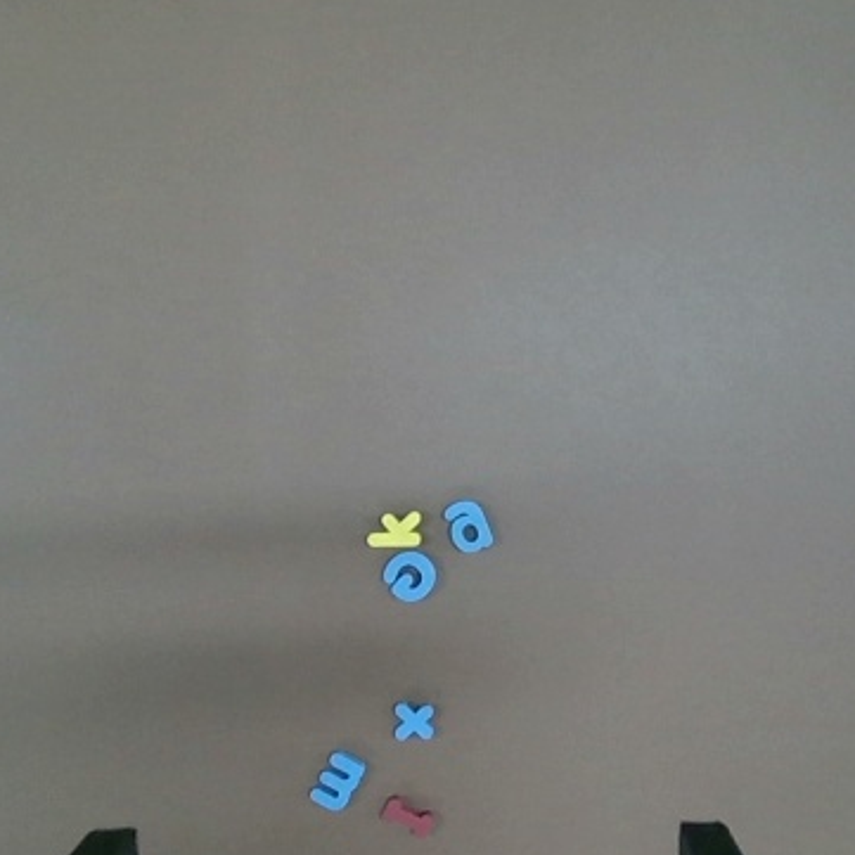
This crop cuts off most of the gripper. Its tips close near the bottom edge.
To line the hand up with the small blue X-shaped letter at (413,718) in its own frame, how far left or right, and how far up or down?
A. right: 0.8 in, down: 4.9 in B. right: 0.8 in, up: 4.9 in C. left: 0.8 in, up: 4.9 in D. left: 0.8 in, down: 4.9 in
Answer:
D. left: 0.8 in, down: 4.9 in
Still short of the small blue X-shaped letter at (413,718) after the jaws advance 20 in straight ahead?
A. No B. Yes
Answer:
A. No
